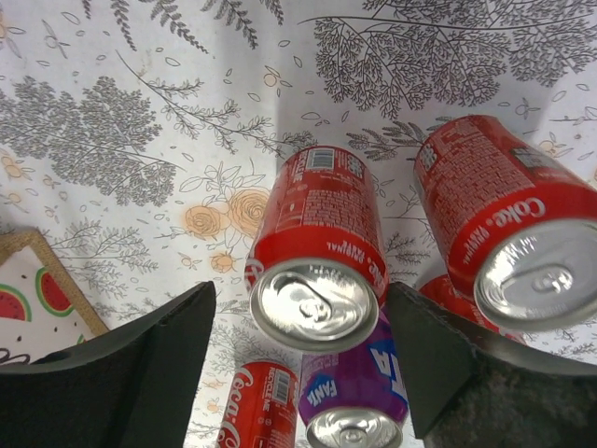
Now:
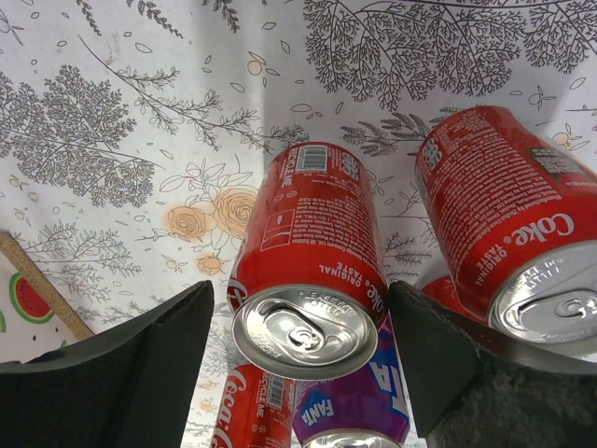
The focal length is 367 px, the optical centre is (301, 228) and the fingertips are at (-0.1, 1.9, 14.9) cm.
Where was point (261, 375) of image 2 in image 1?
[268, 372]
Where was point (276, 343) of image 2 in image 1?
[288, 316]
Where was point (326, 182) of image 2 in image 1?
[333, 178]
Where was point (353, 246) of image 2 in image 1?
[356, 229]
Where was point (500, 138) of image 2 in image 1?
[487, 140]
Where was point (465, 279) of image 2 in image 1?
[455, 260]
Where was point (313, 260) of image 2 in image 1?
[321, 238]
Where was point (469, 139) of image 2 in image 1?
[460, 142]
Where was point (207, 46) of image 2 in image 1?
[228, 60]
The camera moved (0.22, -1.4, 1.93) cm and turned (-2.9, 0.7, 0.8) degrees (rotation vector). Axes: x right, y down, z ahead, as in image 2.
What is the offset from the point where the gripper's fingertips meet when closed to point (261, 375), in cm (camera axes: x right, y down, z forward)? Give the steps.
Match in image 1: (268, 372)
Lens distortion: small
Corrected for the turn = (268, 372) rotated by (2.9, -0.7, -0.8) degrees = (266, 352)
Parallax in y = 352 - 375 = -23 px
Pixels from centre = 352 - 228 = 124 px
Depth = (focal length * move down - pixels from centre * move ahead) / parallax = (367 * (-1.4) - 124 * 1.93) / (-23) = (-513.8 - 239.32) / (-23) = -753.12 / (-23) = 32.7 cm
Right of the camera = (x - centre x) * depth / focal length = (261 - 301) * 32.7 / 367 = -3.6 cm
Down from the camera = (y - centre y) * depth / focal length = (375 - 228) * 32.7 / 367 = 13.1 cm
Offset = (right, down, depth) - fingertips = (-3.6, 13.1, 32.7) - (-0.1, 1.9, 14.9) = (-3.5, 11.2, 17.8) cm
Between the fingers? no
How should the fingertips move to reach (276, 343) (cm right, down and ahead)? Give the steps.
Match in image 1: (288, 316)
Lens distortion: small
Corrected for the turn = (288, 316) rotated by (2.9, -0.7, -0.8) degrees = (285, 297)
Parallax in y = 297 - 343 = -46 px
Pixels from centre = 297 - 228 = 69 px
Depth = (focal length * move down - pixels from centre * move ahead) / parallax = (367 * (-1.4) - 69 * 1.93) / (-46) = (-513.8 - 133.17) / (-46) = -646.97 / (-46) = 14.1 cm
Right of the camera = (x - centre x) * depth / focal length = (276 - 301) * 14.1 / 367 = -1.0 cm
Down from the camera = (y - centre y) * depth / focal length = (343 - 228) * 14.1 / 367 = 4.4 cm
Offset = (right, down, depth) - fingertips = (-1.0, 4.4, 14.1) - (-0.1, 1.9, 14.9) = (-0.9, 2.5, -0.8) cm
Between the fingers? maybe
